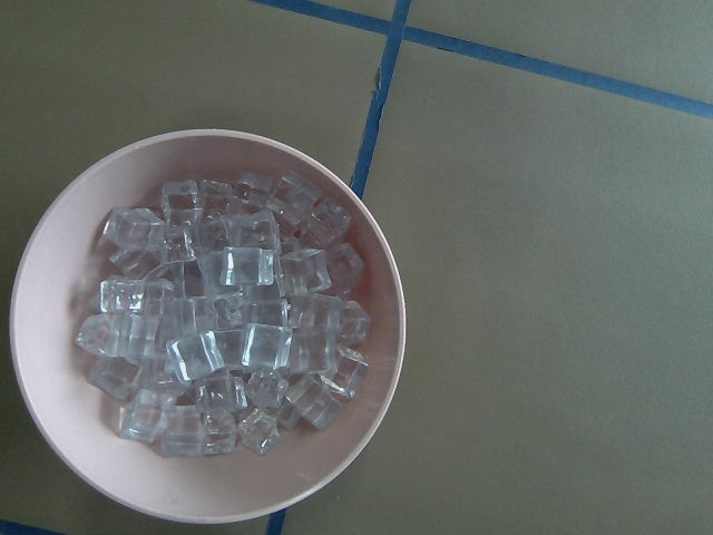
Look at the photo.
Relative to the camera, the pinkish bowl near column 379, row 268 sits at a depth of 0.290 m.
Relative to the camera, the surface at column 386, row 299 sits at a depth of 0.295 m.
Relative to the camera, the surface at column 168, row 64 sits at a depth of 0.360 m.
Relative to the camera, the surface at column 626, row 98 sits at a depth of 0.367 m.
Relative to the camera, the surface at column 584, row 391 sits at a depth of 0.367 m.
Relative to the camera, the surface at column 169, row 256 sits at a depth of 0.305 m.
